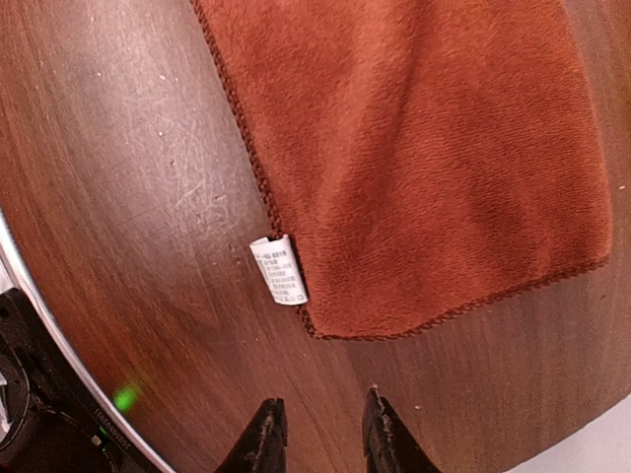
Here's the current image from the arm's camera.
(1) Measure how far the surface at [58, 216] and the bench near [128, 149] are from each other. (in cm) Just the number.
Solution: 5.1
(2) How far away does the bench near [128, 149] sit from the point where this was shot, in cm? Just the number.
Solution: 11.4
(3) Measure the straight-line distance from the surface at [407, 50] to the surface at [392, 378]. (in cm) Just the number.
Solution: 13.8
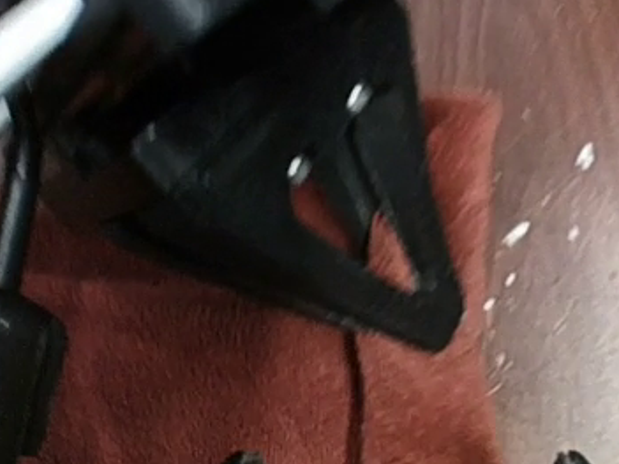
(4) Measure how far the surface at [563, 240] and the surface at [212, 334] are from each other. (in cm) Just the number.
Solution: 10.1
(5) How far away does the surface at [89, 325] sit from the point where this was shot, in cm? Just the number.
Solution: 17.1
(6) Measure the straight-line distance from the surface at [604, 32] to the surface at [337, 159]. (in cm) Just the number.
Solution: 11.2
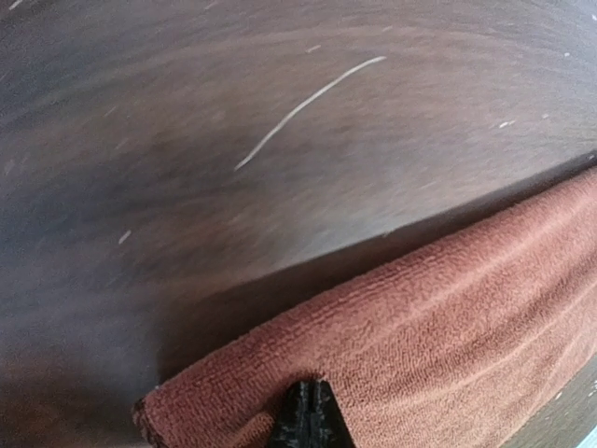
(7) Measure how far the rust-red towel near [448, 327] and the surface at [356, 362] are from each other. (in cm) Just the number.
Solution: 3.6
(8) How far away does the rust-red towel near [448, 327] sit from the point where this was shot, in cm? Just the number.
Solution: 9.9
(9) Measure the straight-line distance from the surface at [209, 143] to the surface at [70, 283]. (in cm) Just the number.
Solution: 5.8
